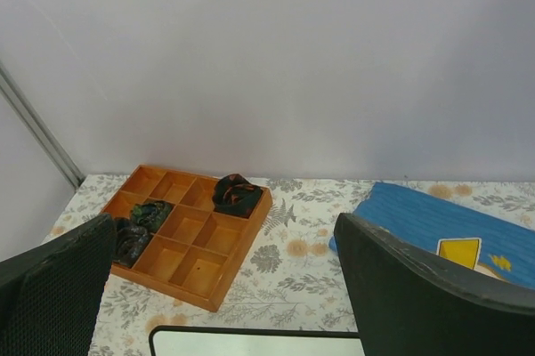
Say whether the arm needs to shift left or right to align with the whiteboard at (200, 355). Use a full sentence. To line up with the whiteboard at (200, 355), the gripper must shift left.
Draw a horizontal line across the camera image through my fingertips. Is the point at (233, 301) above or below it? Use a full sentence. The point at (233, 301) appears below the fingertips in the camera image.
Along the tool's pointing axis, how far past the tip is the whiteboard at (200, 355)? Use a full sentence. The whiteboard at (200, 355) lies ahead of the gripper tips, along the gripper axis, by 4.4 centimetres.
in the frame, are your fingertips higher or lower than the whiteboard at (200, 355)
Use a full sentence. The fingertips are higher in the frame.
